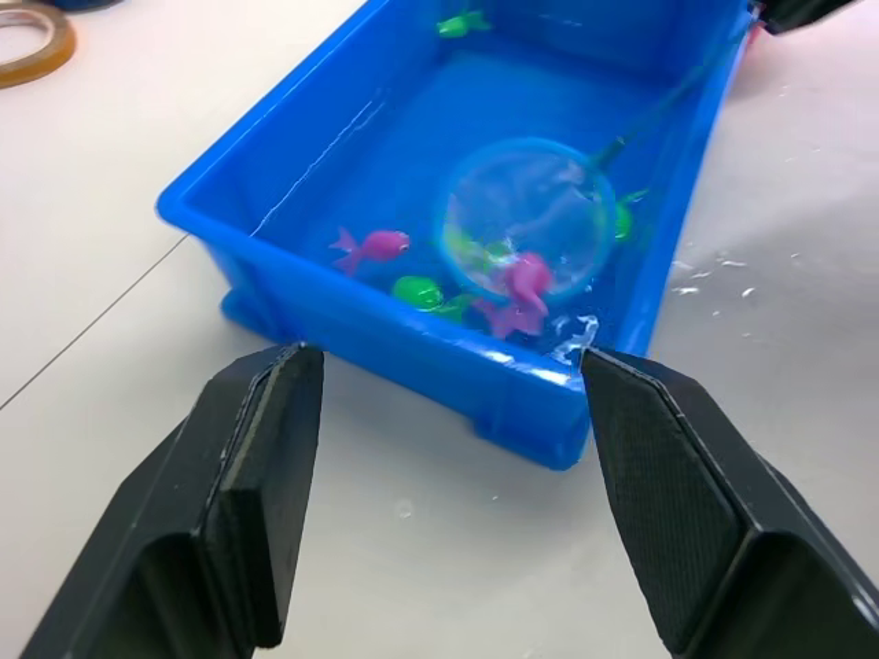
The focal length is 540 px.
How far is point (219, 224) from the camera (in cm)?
20.8
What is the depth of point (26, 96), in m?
0.417
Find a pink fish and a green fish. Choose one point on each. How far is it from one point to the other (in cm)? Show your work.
Pink fish: at (382, 246), depth ≈ 26.9 cm
Green fish: at (419, 291), depth ≈ 25.0 cm
Gap across the image ≈ 3.1 cm
Depth gap = 26.9 - 25.0 = 1.9 cm
Total distance = sqrt(gap across the image^2 + depth gap^2) = sqrt(3.1^2 + 1.9^2) = 3.6 cm
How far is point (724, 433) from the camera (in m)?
0.065
